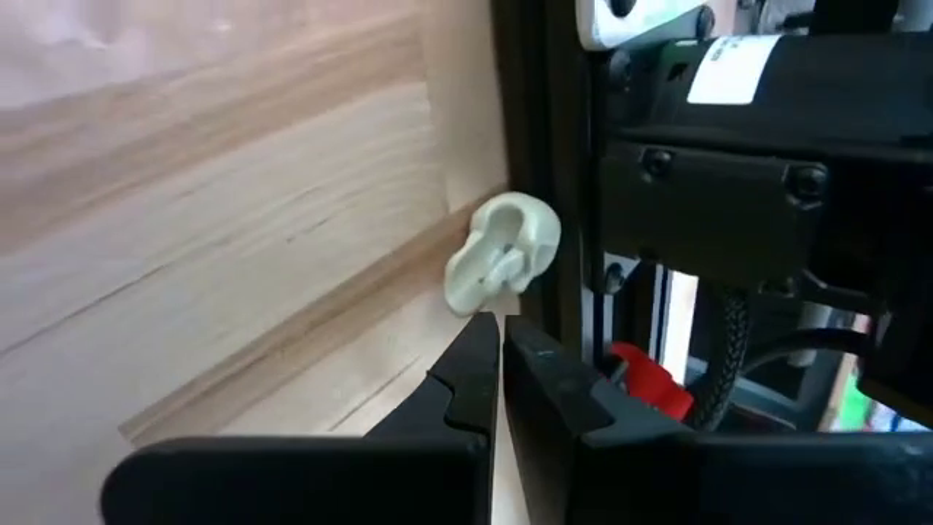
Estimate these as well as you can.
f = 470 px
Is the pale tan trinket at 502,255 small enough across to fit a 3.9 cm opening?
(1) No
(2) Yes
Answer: (2)
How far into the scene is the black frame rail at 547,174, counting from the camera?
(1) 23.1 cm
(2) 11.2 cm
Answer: (2)
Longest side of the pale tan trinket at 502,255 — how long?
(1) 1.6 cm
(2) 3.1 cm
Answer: (2)
